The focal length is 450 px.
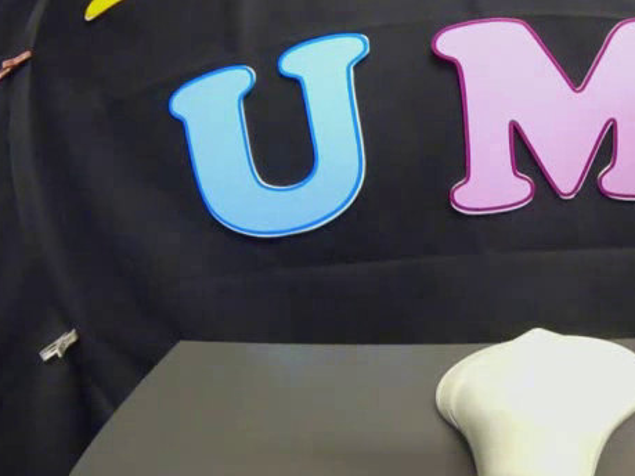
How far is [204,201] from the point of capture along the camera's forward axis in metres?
0.760

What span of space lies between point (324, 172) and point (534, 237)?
1.082 ft

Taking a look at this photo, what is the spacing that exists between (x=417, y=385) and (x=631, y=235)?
470 millimetres

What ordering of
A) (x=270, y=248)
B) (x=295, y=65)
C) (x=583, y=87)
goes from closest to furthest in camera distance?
(x=583, y=87) → (x=295, y=65) → (x=270, y=248)

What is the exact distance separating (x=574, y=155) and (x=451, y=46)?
24.5cm

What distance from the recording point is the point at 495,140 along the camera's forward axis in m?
0.570

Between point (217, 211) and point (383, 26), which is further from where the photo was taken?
point (217, 211)

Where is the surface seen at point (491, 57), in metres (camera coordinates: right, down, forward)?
(0.198, -0.282, 0.534)

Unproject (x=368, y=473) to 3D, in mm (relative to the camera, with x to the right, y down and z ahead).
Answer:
(17, 156, 237)

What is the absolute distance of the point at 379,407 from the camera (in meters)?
0.289

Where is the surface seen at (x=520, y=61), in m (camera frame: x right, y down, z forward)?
(0.235, -0.278, 0.521)

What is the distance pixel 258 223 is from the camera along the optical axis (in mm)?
743

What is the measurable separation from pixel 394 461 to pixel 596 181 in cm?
51.2

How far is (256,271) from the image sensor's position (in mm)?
780

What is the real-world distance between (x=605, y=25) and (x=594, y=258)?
1.312 ft

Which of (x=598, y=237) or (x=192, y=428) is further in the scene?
(x=598, y=237)

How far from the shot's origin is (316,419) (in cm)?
29.8

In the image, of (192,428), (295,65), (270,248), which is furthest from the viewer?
(270,248)

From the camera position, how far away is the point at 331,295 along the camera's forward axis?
75.0cm

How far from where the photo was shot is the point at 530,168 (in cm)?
56.5

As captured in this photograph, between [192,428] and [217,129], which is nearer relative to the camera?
[192,428]

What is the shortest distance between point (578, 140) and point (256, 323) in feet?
2.081

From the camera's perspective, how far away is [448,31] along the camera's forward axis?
1.771ft
